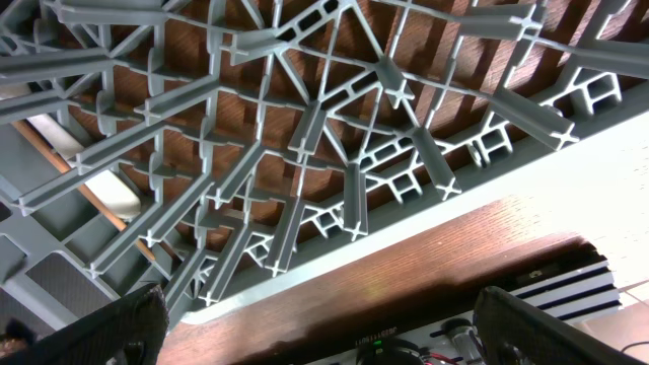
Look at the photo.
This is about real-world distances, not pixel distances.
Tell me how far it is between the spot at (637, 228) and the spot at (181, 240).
384 mm
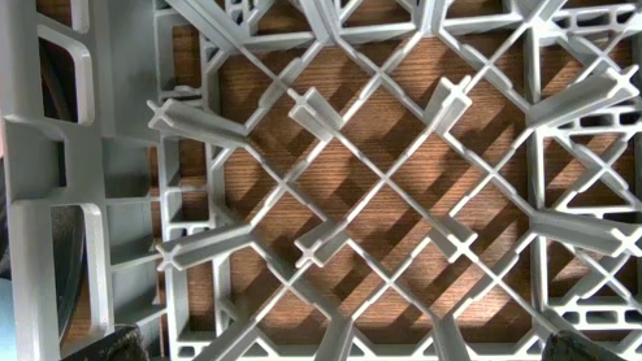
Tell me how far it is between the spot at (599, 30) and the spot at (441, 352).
173 mm
